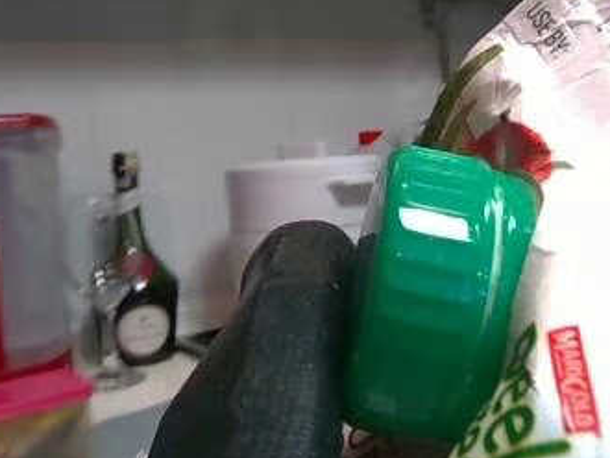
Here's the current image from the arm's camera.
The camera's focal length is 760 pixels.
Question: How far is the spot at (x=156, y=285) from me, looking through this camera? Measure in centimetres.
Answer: 87.3

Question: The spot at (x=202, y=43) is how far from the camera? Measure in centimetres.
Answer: 101.0

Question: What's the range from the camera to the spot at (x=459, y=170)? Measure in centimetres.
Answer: 7.2

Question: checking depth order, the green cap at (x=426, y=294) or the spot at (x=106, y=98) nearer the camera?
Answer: green cap at (x=426, y=294)

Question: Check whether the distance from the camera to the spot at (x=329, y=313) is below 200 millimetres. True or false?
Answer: True

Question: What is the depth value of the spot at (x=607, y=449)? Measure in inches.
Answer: 2.9

